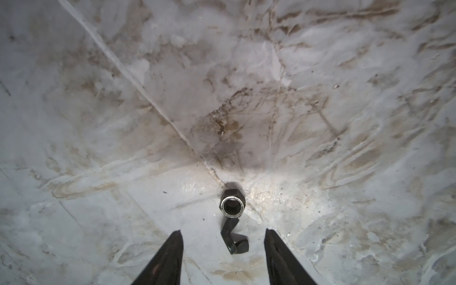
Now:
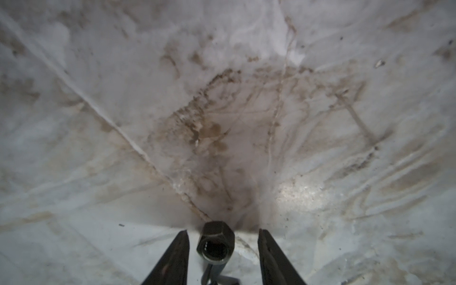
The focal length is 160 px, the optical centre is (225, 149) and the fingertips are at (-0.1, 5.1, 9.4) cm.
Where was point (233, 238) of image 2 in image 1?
[244, 200]
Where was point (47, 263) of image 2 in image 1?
[104, 223]
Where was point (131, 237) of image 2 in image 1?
[171, 202]
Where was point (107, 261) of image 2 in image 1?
[150, 221]
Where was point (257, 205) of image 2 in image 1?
[261, 177]
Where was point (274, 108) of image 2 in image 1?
[272, 112]
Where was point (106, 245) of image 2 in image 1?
[151, 209]
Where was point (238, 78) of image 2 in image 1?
[251, 93]
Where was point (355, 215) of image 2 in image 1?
[328, 185]
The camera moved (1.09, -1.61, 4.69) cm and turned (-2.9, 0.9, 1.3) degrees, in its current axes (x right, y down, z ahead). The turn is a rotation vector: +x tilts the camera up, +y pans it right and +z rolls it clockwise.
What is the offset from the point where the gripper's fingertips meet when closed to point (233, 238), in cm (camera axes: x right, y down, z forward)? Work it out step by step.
Same point in image 1: (244, 200)
Lens distortion: small
Corrected for the turn = (244, 200) rotated by (2.9, -0.9, -1.3) degrees = (242, 191)
Shift in y = 191 - 238 = -47 px
Pixels from centre = 191 - 149 = 42 px
Depth = (focal length × move down - pixels from centre × move ahead) / shift = (160 × (-1.61) - 42 × 4.69) / (-47) = (-257.6 - 196.98) / (-47) = -454.58 / (-47) = 9.7 cm
Right of the camera ≈ 0.5 cm
Down from the camera ≈ 5.0 cm
Offset = (right, down, depth) - fingertips = (0.5, 5.0, 9.7) - (-0.1, 5.1, 9.4) = (0.6, -0.1, 0.3) cm
Between the fingers? yes
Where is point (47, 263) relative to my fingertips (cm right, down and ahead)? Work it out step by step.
Same point in image 1: (104, 223)
Lens distortion: small
Corrected for the turn = (104, 223) rotated by (2.9, -0.9, -1.3) degrees = (104, 217)
Shift in x = 104 - 47 = 57 px
Pixels from centre = 104 - 225 = -121 px
Depth = (focal length × move right - pixels from centre × move ahead) / shift = (160 × 1.09 - (-121) × 4.69) / 57 = (174.4 - (-567.49)) / 57 = 741.89 / 57 = 13.0 cm
Right of the camera ≈ -14.5 cm
Down from the camera ≈ 8.6 cm
Offset = (right, down, depth) - fingertips = (-14.5, 8.6, 13.0) - (-0.1, 5.1, 9.4) = (-14.4, 3.5, 3.6) cm
Between the fingers? no
